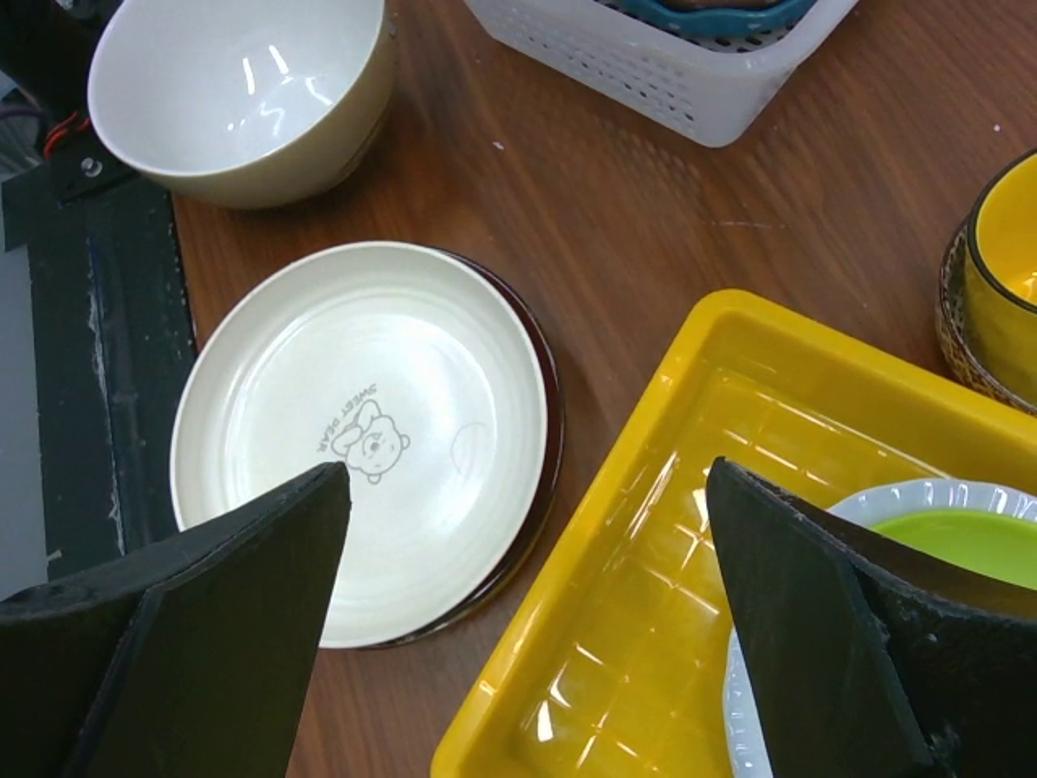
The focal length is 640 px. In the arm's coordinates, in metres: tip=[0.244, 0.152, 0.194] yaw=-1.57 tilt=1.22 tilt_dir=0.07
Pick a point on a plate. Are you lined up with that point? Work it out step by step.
Plate: at (376, 357)
Going straight down, the gripper lands at: (582, 537)
Error right in the picture ~ -0.109 m
Error up in the picture ~ 0.098 m
Picture right, in the arm's axes = (cos(yaw), sin(yaw)) = (cos(-1.57), sin(-1.57)) = (0.001, -1.000)
Picture up, in the arm's axes = (-sin(yaw), cos(yaw)) = (1.000, 0.001)
Move = error right * picture right + error up * picture up = -0.109 * (0.001, -1.000) + 0.098 * (1.000, 0.001) = (0.098, 0.109) m
Target = tip + move = (0.244, 0.152) + (0.098, 0.109) = (0.342, 0.261) m
Distance to move = sqrt(0.098**2 + 0.109**2) = 0.147 m
Lined up (within 0.02 m)? 0.147 >= 0.02, so no
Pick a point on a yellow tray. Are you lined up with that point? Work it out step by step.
Yellow tray: at (600, 681)
Going straight down, the gripper lands at: (582, 537)
Error right in the picture ~ 0.000 m
Error up in the picture ~ -0.060 m
Picture right, in the arm's axes = (cos(yaw), sin(yaw)) = (cos(-1.57), sin(-1.57)) = (0.001, -1.000)
Picture up, in the arm's axes = (-sin(yaw), cos(yaw)) = (1.000, 0.001)
Move = error right * picture right + error up * picture up = 0.000 * (0.001, -1.000) + (-0.060) * (1.000, 0.001) = (-0.060, 0.000) m
Target = tip + move = (0.244, 0.152) + (-0.060, 0.000) = (0.184, 0.152) m
Distance to move = sqrt((-0.060)**2 + 0.000**2) = 0.060 m
Lined up (within 0.02 m)? 0.060 >= 0.02, so no
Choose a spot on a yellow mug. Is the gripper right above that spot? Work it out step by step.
Yellow mug: at (1002, 222)
Going straight down, the gripper lands at: (582, 537)
Error right in the picture ~ 0.175 m
Error up in the picture ~ 0.117 m
Picture right, in the arm's axes = (cos(yaw), sin(yaw)) = (cos(-1.57), sin(-1.57)) = (0.001, -1.000)
Picture up, in the arm's axes = (-sin(yaw), cos(yaw)) = (1.000, 0.001)
Move = error right * picture right + error up * picture up = 0.175 * (0.001, -1.000) + 0.117 * (1.000, 0.001) = (0.117, -0.175) m
Target = tip + move = (0.244, 0.152) + (0.117, -0.175) = (0.361, -0.023) m
Distance to move = sqrt(0.117**2 + (-0.175)**2) = 0.211 m
Lined up (within 0.02 m)? 0.211 >= 0.02, so no
